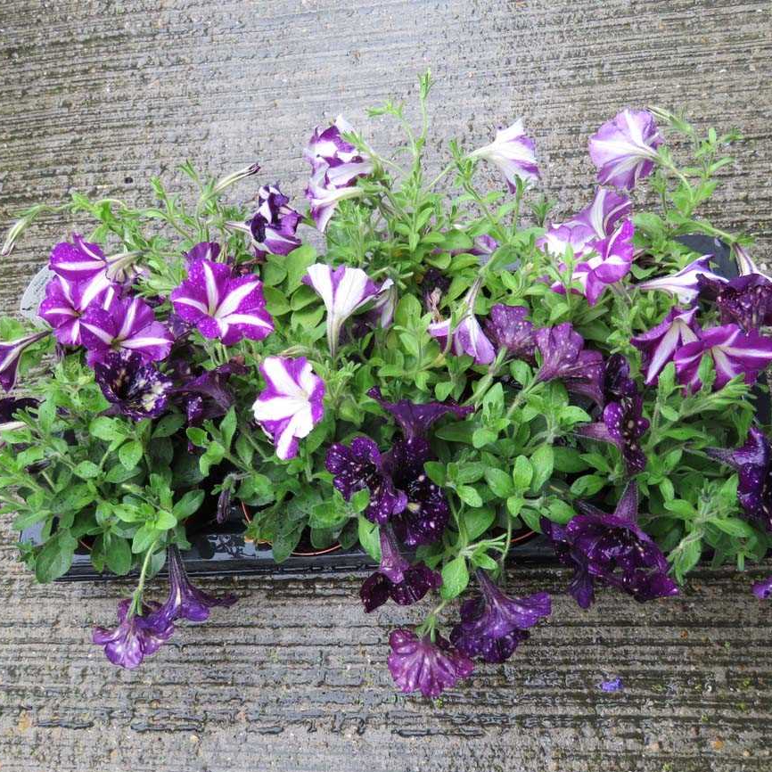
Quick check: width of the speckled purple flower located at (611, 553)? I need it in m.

0.071 metres

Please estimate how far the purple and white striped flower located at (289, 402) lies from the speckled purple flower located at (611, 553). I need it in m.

0.190 metres

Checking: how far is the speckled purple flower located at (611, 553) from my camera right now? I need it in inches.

23.6 inches

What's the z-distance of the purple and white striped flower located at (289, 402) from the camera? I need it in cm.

58.3 centimetres

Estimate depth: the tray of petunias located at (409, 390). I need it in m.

0.663 metres

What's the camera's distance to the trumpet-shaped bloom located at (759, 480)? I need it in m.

0.589 metres

